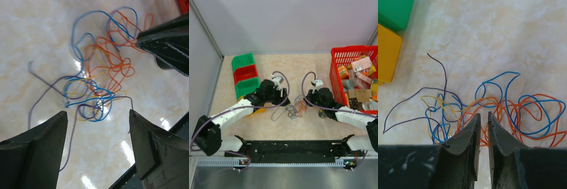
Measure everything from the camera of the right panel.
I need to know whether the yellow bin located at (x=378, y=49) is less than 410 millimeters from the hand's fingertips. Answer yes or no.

Yes.

